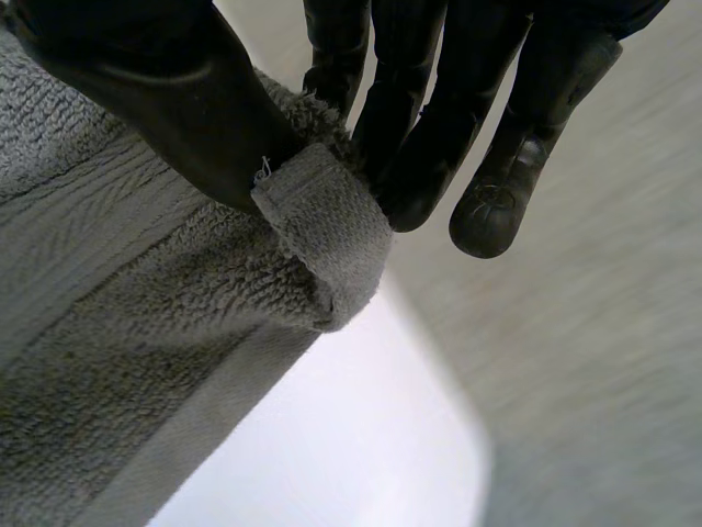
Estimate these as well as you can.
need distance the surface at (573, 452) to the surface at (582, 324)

Roughly 18.8 cm.

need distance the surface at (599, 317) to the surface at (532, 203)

Roughly 16.3 cm.

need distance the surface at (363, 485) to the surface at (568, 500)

Roughly 38.8 cm.

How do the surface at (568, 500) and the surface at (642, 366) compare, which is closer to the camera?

The surface at (642, 366).

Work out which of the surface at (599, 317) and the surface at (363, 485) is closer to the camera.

The surface at (363, 485).

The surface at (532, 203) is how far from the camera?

Roughly 52.6 cm.

